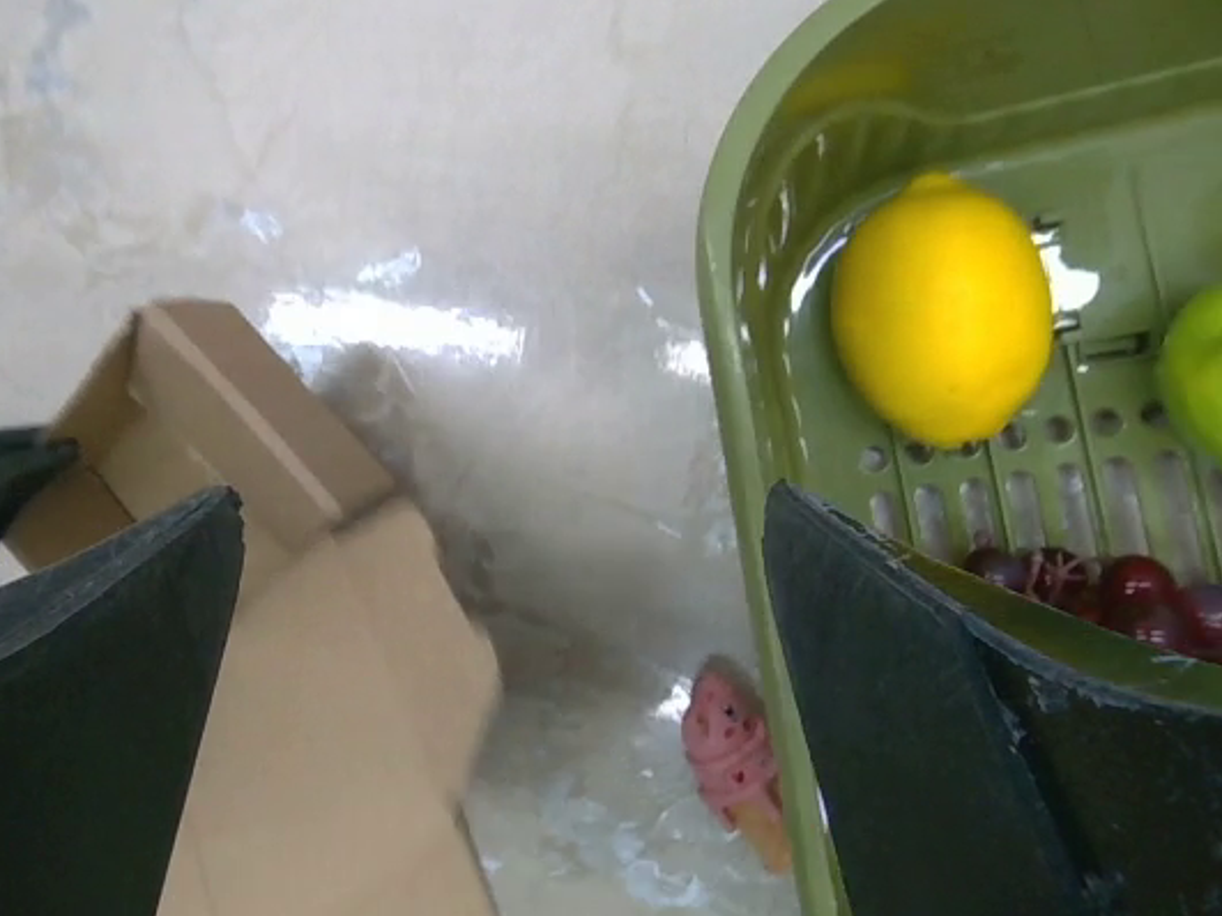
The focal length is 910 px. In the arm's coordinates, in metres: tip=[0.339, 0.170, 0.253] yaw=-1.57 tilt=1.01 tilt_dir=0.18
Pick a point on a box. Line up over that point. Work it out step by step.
Box: at (357, 682)
Going straight down, the gripper lands at: (666, 499)
Offset right in the picture ≈ -0.082 m
Offset up in the picture ≈ -0.055 m
Picture right, in the arm's axes = (cos(yaw), sin(yaw)) = (cos(-1.57), sin(-1.57)) = (0.001, -1.000)
Picture up, in the arm's axes = (-sin(yaw), cos(yaw)) = (1.000, 0.001)
Move = offset right · picture right + offset up · picture up = -0.082 · (0.001, -1.000) + (-0.055) · (1.000, 0.001) = (-0.055, 0.082) m
Goal = tip + move = (0.339, 0.170) + (-0.055, 0.082) = (0.284, 0.252) m
Length of the move = √((-0.055)² + 0.082²) = 0.099 m
Lined up to begin with (within 0.02 m)? 0.099 ≥ 0.02, so no
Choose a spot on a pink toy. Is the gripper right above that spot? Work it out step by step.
Pink toy: at (726, 737)
Going straight down, the gripper lands at: (666, 499)
Offset right in the picture ≈ 0.023 m
Offset up in the picture ≈ -0.088 m
Picture right, in the arm's axes = (cos(yaw), sin(yaw)) = (cos(-1.57), sin(-1.57)) = (0.001, -1.000)
Picture up, in the arm's axes = (-sin(yaw), cos(yaw)) = (1.000, 0.001)
Move = offset right · picture right + offset up · picture up = 0.023 · (0.001, -1.000) + (-0.088) · (1.000, 0.001) = (-0.088, -0.023) m
Goal = tip + move = (0.339, 0.170) + (-0.088, -0.023) = (0.251, 0.147) m
Length of the move = √((-0.088)² + (-0.023)²) = 0.091 m
Lined up (within 0.02 m)? 0.091 ≥ 0.02, so no
